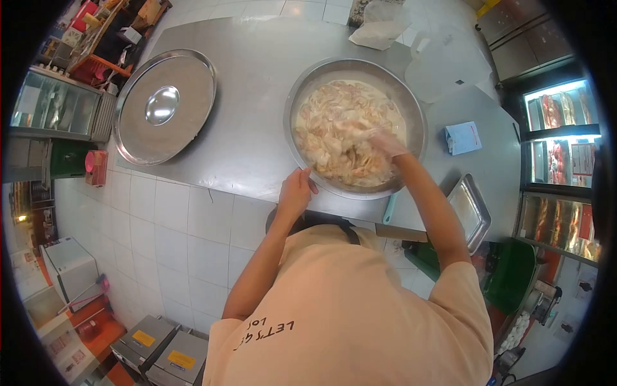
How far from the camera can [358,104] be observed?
19.98 inches

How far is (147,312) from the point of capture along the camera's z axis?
135.0cm

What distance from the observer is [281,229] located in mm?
378

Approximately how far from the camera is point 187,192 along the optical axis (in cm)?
135.7

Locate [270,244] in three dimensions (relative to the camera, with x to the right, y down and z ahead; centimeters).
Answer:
(-6.8, 9.7, 37.3)

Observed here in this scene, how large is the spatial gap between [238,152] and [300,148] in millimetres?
196

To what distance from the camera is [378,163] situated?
42.9cm

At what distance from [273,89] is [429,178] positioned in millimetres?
503

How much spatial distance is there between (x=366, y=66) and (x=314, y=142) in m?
0.265

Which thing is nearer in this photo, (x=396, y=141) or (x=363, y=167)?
(x=396, y=141)

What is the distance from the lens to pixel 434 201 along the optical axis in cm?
33.4

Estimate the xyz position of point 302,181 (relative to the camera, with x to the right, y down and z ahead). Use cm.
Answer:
(-0.6, -2.8, 42.1)

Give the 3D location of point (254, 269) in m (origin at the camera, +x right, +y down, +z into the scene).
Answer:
(-0.098, 0.147, 0.361)

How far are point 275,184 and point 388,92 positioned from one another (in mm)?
438

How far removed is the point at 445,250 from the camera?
30.9cm

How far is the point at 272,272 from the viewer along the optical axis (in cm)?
37.0

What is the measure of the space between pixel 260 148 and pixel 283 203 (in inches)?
9.33

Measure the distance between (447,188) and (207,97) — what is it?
88.9 centimetres

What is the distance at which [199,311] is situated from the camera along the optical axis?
4.609 feet
